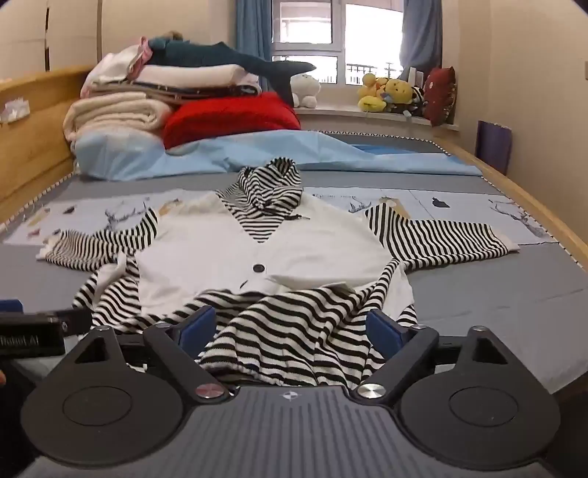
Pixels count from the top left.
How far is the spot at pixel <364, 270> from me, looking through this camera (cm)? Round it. I'd say 46 cm.
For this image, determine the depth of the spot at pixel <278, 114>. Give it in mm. That's 971 mm.
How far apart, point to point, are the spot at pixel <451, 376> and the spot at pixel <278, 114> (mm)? Around 1065 mm.
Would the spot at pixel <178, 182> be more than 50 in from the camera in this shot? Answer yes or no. No.
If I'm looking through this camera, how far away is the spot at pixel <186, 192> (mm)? The camera is 806 mm from the spot at pixel <186, 192>.
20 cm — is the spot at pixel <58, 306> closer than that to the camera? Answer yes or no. No.
